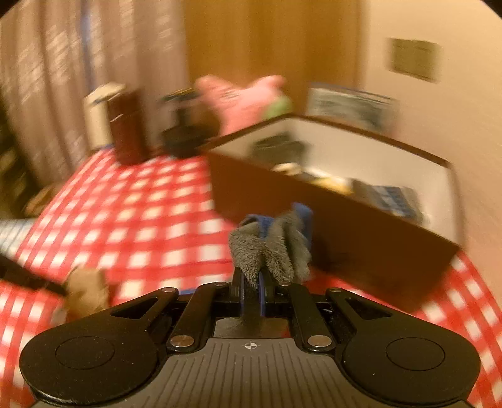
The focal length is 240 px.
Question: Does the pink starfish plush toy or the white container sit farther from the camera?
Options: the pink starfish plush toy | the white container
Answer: the white container

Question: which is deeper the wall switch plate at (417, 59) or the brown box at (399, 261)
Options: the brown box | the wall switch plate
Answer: the wall switch plate

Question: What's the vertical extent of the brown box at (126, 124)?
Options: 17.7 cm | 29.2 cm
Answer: 17.7 cm

